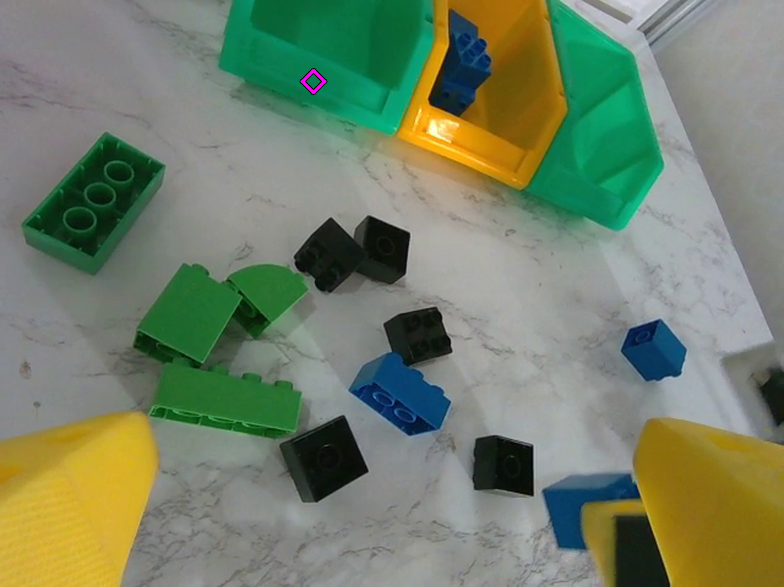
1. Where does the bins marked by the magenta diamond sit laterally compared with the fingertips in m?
0.055 m left
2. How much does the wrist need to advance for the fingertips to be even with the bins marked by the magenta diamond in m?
0.260 m
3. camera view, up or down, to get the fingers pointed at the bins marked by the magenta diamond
up
